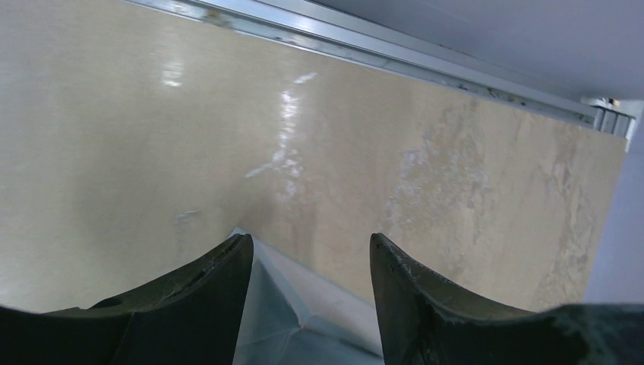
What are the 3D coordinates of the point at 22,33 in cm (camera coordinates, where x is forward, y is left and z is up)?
(14.2, 13.3, 6.6)

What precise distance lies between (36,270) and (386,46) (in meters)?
0.253

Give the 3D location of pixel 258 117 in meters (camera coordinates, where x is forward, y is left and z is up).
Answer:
(0.193, 0.040, 0.040)

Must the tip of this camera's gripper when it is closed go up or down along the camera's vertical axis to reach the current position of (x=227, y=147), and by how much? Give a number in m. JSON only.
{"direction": "up", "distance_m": 0.046}

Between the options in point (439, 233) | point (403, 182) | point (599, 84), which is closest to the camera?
point (403, 182)

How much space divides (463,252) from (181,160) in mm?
247

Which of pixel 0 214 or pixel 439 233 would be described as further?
pixel 439 233

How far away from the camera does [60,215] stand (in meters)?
0.161

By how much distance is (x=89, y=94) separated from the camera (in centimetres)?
15.6

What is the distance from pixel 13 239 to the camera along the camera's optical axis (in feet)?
0.507

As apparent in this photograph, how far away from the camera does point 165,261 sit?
187mm

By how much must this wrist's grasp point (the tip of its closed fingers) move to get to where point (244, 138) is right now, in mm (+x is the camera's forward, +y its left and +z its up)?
(43, 41, 51)

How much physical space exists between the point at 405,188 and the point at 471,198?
7.4 centimetres

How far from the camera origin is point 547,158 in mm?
321

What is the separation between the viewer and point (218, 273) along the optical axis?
9.9 centimetres

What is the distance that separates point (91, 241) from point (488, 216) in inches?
11.89

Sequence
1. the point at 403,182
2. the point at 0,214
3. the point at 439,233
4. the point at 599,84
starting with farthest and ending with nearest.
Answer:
the point at 599,84 > the point at 439,233 > the point at 403,182 > the point at 0,214

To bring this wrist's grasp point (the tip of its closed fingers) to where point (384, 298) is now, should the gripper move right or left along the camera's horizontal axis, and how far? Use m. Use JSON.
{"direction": "right", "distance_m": 0.027}

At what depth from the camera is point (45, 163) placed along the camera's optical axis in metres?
0.154

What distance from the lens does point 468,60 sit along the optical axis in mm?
272

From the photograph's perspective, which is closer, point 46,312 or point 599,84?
point 46,312

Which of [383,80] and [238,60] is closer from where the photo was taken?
[238,60]

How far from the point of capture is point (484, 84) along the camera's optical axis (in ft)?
0.958

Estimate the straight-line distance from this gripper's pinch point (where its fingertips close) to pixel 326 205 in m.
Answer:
0.077

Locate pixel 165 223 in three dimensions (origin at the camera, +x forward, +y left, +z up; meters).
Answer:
(0.182, 0.090, -0.021)

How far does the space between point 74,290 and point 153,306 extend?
0.468ft
